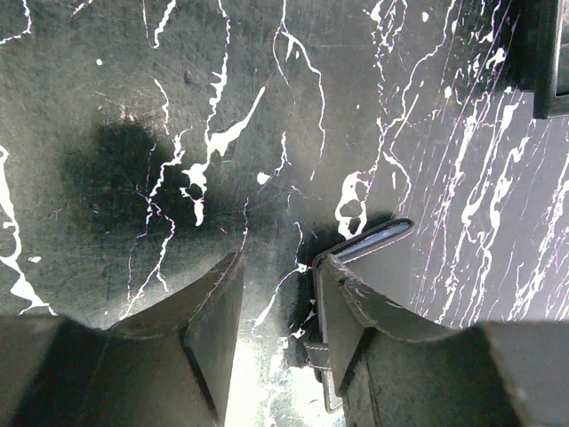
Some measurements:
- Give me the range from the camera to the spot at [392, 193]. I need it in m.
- 0.212 meters or so.
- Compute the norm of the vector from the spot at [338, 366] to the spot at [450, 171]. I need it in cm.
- It's about 18.0 centimeters.
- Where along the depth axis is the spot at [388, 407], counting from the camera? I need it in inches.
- 2.5 inches from the camera.
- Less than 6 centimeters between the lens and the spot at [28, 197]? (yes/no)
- No
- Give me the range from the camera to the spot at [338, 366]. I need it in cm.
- It's about 10.8 centimeters away.
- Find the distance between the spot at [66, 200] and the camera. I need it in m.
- I'd say 0.119 meters.
